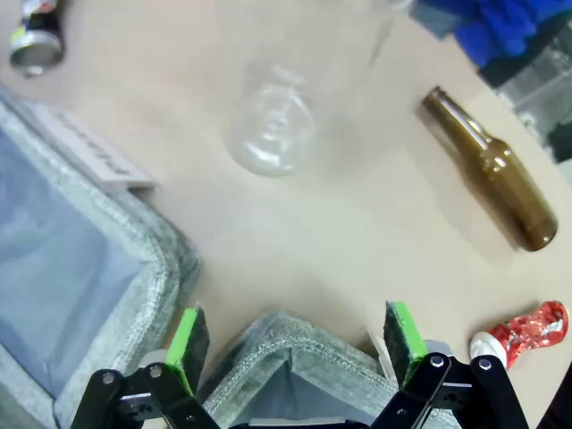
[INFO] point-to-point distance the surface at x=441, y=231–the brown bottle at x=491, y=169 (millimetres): 83
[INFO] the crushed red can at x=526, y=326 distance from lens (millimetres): 244
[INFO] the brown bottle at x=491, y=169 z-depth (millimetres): 276
